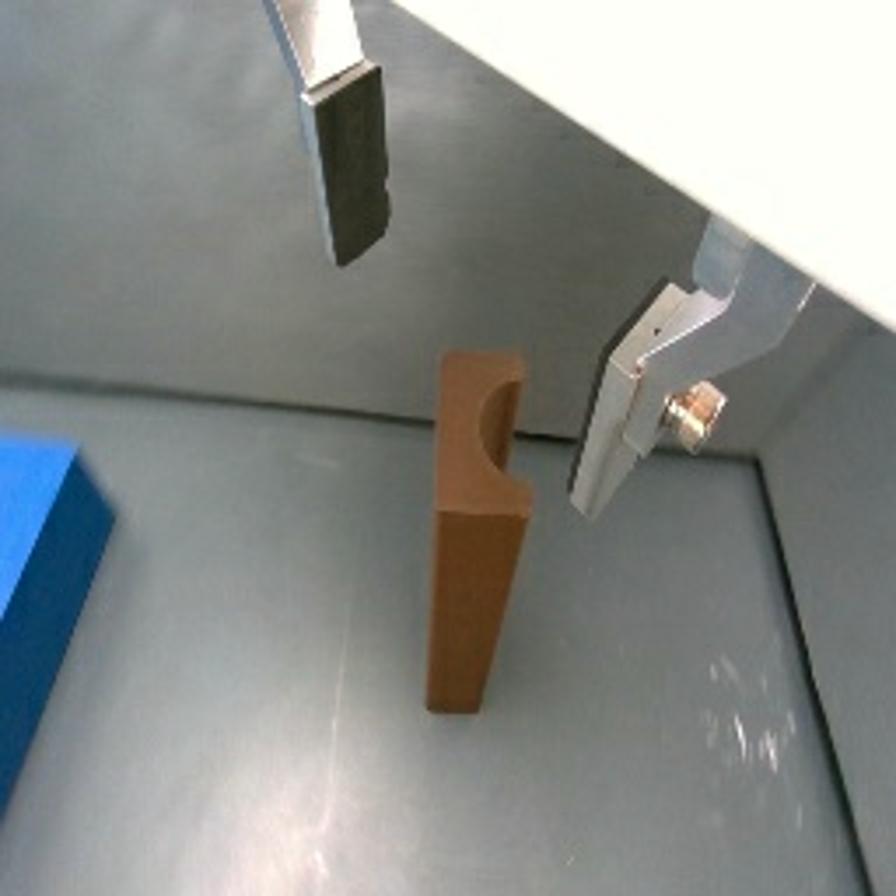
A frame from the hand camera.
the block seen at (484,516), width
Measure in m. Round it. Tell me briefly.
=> Looks like 0.03 m.
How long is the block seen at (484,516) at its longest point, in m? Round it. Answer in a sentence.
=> I'd say 0.15 m.
